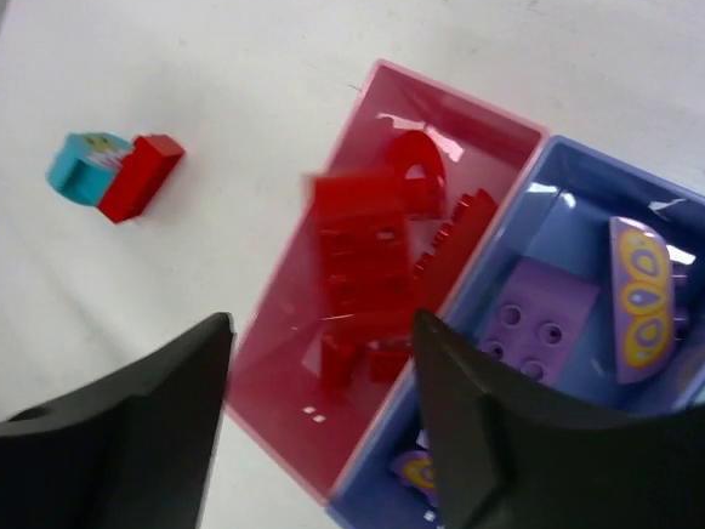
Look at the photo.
Is the statement 'the purple lego at (545, 302) is to the left of the gripper, as the camera sees it' false or true? false
Which way should the purple lego at (545, 302) slide to reach the nearer side edge of the photo, right or left? right
